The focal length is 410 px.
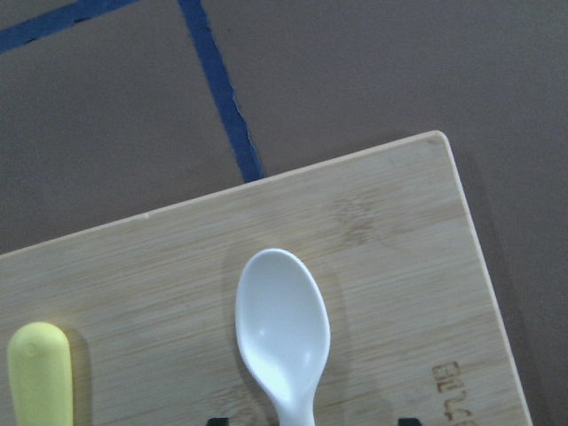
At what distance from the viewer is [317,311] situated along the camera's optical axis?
15.2 cm

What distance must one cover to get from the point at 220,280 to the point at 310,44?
0.104m

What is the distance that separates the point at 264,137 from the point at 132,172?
5.7 cm

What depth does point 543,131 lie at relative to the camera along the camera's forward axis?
17.0 centimetres

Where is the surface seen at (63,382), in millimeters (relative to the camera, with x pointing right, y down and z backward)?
(-81, 61, -151)

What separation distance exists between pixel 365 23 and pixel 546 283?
0.131 m

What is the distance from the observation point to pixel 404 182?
0.512ft

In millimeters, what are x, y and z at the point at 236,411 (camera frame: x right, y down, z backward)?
(-18, 74, -155)

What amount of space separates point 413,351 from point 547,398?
6.4 cm

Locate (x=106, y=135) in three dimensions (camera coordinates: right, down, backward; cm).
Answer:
(-7.5, -3.4, -17.4)

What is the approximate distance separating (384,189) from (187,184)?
8.0 centimetres

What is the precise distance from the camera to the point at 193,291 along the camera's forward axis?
0.514 feet

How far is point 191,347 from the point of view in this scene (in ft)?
0.512

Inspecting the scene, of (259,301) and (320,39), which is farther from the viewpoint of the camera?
(320,39)

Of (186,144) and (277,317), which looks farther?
(186,144)

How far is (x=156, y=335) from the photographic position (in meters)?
0.157

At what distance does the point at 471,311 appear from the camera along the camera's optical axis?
6.07 inches

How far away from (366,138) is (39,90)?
140 millimetres

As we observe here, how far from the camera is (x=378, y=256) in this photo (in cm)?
15.5

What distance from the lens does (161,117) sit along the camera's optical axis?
0.572ft
